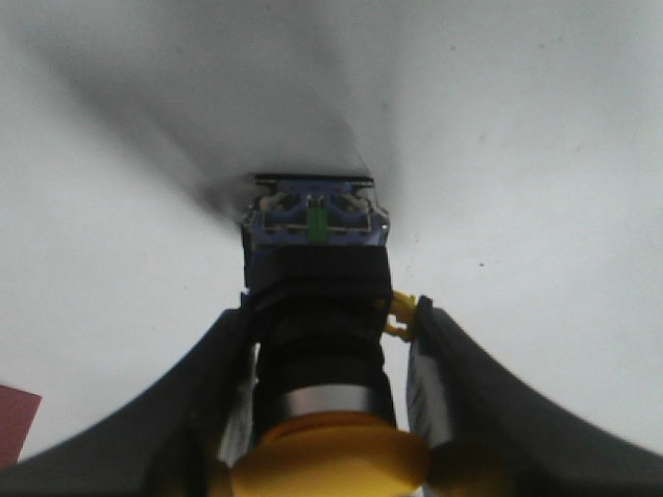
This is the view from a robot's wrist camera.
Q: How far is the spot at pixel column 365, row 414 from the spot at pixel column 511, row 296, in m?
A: 0.086 m
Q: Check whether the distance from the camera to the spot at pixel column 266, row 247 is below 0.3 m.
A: yes
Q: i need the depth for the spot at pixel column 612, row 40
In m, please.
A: 0.102 m
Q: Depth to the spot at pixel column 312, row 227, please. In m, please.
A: 0.118 m
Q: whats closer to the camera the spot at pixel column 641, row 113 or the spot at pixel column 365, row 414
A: the spot at pixel column 365, row 414
